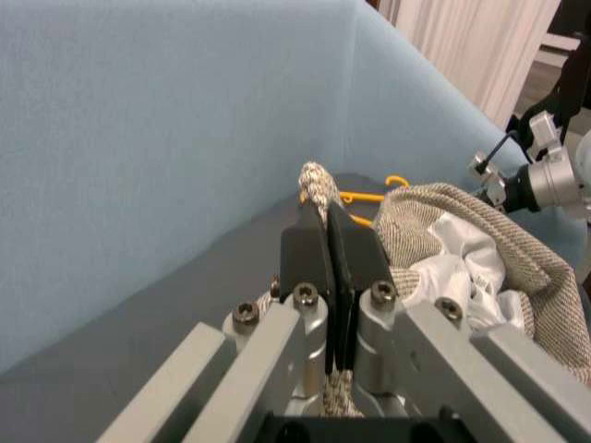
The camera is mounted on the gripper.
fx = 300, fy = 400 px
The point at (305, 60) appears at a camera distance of 700 mm.
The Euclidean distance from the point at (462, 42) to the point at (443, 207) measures 821 mm.
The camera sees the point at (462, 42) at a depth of 1067 mm.
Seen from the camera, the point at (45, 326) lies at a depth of 415 mm.
